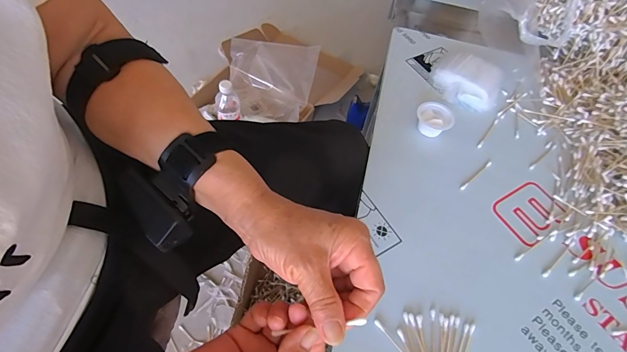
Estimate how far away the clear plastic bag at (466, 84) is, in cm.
57.6
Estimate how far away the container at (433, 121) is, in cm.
52.7
